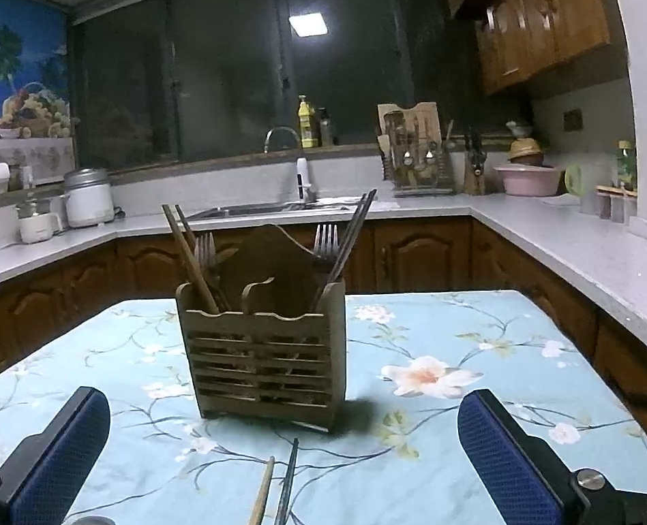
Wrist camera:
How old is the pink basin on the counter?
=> The photo can't tell me how old the basin is.
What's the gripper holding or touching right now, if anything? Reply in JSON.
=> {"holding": null, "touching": null}
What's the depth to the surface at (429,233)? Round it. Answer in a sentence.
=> The surface at (429,233) lies at roughly 149 centimeters from the camera.
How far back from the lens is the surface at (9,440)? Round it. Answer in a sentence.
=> The surface at (9,440) has a depth from the camera of 33 centimeters.
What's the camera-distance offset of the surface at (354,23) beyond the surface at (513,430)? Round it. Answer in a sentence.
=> The surface at (354,23) is farther from the camera than the surface at (513,430) by 190 centimeters.
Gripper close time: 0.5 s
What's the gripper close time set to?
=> The gripper close time is 0.5 s.
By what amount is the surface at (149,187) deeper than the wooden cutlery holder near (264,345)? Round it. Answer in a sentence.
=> The additional distance from the camera to the surface at (149,187), beyond the wooden cutlery holder near (264,345), is 179 centimeters.
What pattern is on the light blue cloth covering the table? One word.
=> Floral
